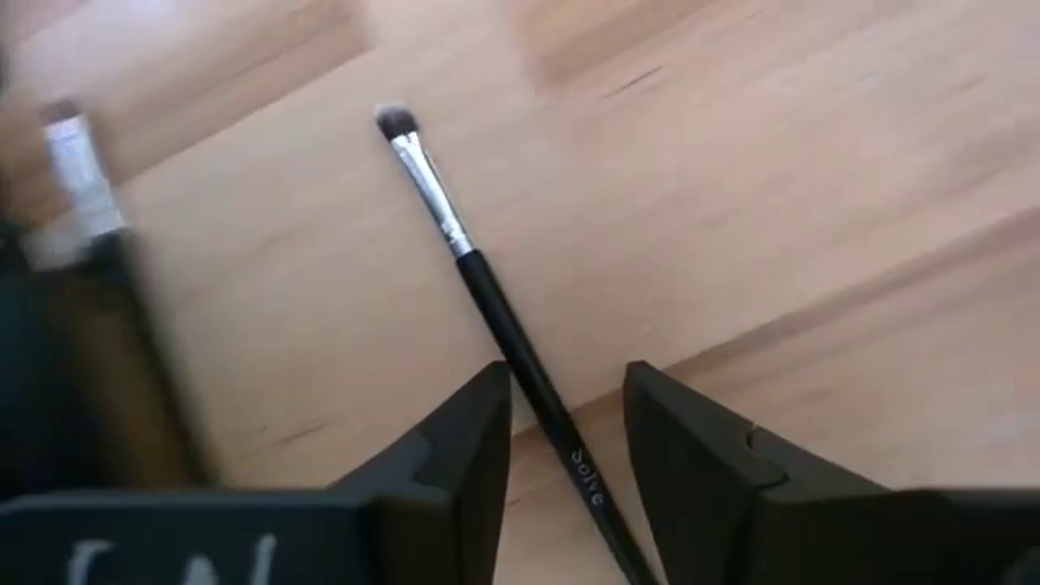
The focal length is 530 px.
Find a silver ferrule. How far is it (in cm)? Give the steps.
Pixel: (413, 155)
Edges: (403, 136), (465, 253)
Size in pixels = √((465 − 403)² + (253 − 136)²) = 132 px
Actual size ≈ 2.9 cm
Depth = focal length × actual size / size in pixels = 530 × 2.9 / 132 = 11.6 cm
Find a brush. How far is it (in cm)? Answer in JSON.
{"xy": [395, 121], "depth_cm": 11.3}
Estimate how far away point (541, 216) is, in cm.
11.1
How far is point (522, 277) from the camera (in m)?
0.11
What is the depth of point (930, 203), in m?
0.10
